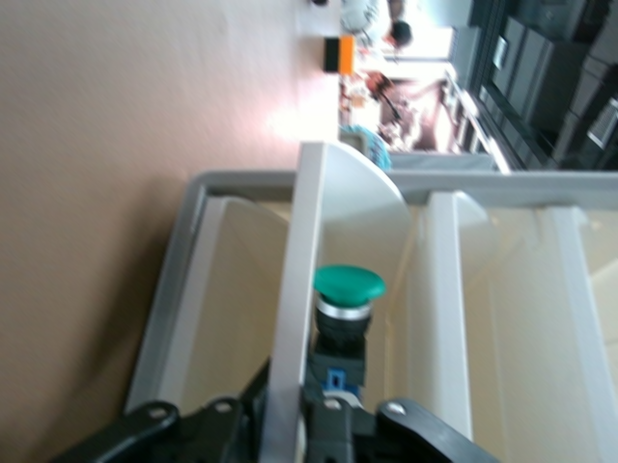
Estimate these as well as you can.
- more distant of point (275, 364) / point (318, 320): point (318, 320)
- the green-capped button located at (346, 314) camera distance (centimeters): 18.8
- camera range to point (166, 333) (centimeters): 19.0
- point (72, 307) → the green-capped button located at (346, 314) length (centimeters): 11.9
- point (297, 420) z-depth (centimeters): 12.5
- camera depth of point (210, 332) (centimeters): 21.0
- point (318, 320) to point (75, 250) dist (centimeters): 11.1
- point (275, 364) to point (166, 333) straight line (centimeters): 8.3
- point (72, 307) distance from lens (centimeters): 14.4
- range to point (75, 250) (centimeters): 14.3
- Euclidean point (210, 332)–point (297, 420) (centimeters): 10.0
